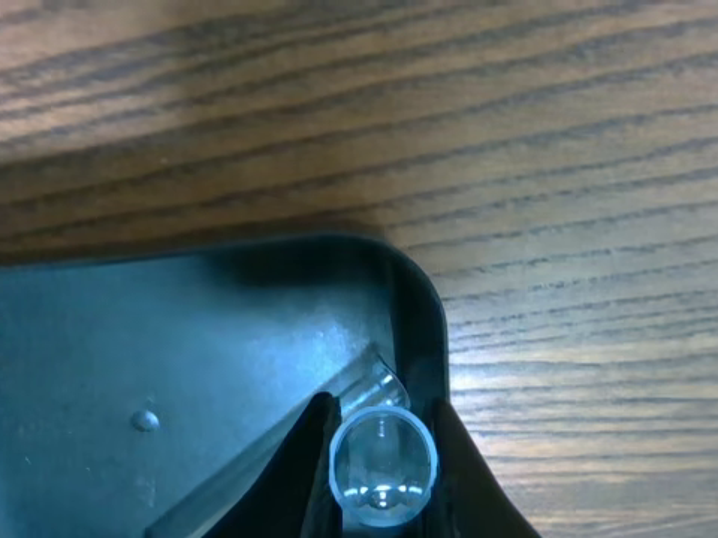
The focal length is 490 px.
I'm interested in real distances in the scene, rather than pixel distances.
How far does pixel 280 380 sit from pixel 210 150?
7.0 cm

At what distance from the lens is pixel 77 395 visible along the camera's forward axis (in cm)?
15.4

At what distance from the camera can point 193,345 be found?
0.148 m

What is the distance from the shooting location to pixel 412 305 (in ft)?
0.469

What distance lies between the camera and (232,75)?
124 mm

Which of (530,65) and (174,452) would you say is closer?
(530,65)

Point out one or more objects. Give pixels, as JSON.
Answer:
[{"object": "clear test tube", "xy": [383, 455]}]

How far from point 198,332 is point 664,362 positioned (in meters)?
0.146

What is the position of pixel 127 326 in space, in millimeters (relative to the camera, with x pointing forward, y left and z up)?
(146, 68, -17)

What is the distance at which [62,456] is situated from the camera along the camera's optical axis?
0.527 feet

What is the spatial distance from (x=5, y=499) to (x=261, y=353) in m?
0.103

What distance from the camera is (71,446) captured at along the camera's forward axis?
159 mm

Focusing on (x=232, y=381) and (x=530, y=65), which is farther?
(x=232, y=381)

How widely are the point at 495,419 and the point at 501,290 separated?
0.045 m

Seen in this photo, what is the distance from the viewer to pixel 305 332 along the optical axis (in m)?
0.146

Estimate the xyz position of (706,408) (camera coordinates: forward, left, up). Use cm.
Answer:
(15.6, -11.6, -4.7)

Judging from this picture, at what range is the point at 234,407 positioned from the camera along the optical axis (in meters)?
0.154

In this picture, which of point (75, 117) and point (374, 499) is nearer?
point (374, 499)
